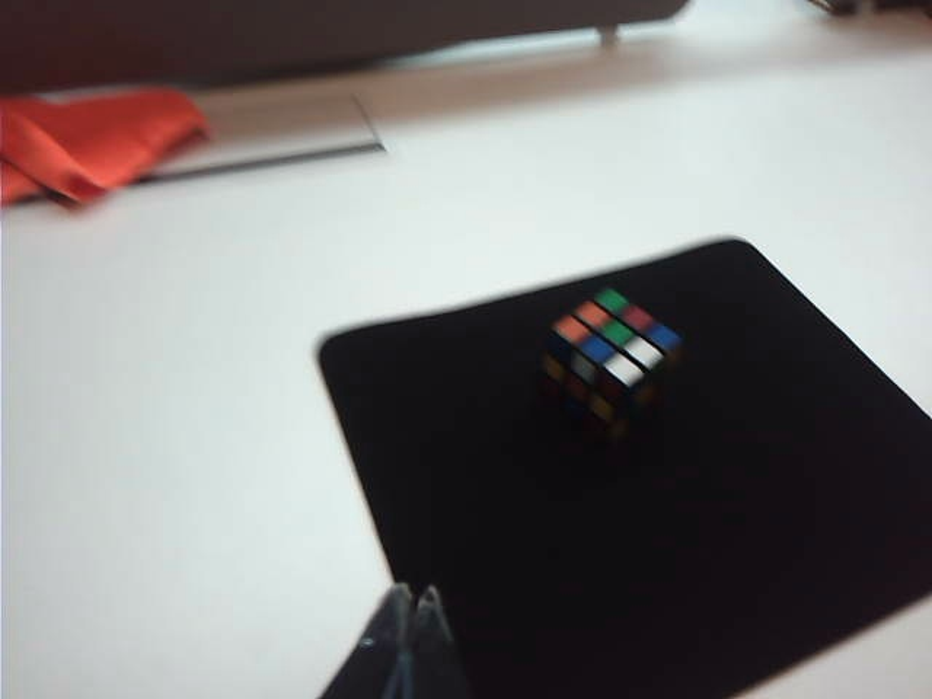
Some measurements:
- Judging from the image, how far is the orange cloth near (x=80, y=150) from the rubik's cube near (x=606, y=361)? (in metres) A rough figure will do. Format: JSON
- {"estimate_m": 0.46}
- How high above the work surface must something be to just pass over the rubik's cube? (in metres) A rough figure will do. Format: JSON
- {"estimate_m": 0.06}
